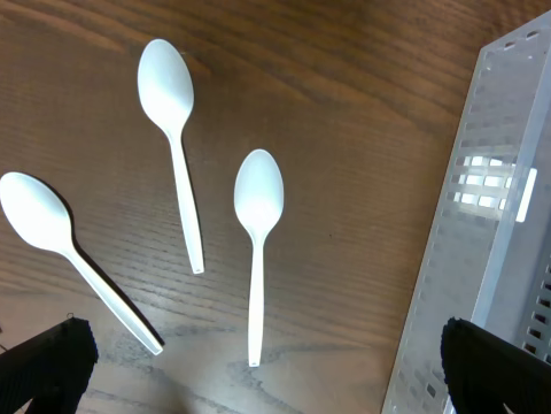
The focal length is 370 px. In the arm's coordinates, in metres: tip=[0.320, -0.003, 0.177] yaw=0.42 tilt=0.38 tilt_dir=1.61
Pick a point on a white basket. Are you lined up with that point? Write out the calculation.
White basket: pixel (525, 262)
Spot straight below the gripper: (225, 226)
Error right in the picture ≈ 0.254 m
Error up in the picture ≈ -0.035 m
Picture right, in the arm's axes = (cos(yaw), sin(yaw)) = (cos(0.42), sin(0.42)) = (0.913, 0.408)
Picture up, in the arm's axes = (-sin(yaw), cos(yaw)) = (-0.408, 0.913)
Move = error right × picture right + error up × picture up = 0.254 × (0.913, 0.408) + (-0.035) × (-0.408, 0.913) = (0.246, 0.072) m
New position = tip + move = (0.320, -0.003) + (0.246, 0.072) = (0.566, 0.069) m
Length of the move = √(0.246² + 0.072²) = 0.256 m
Lined up (within 0.02 m)? 0.256 ≥ 0.02, so no
